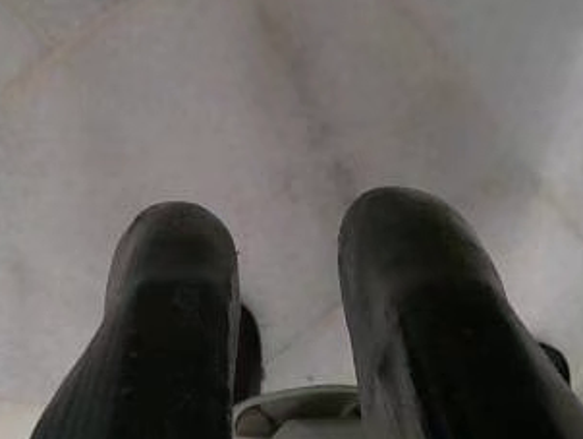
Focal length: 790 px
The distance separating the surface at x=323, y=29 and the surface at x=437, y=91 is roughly 10.8 cm.
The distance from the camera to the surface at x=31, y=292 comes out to 61.3 cm.
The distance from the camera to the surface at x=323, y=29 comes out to 64.4 cm.
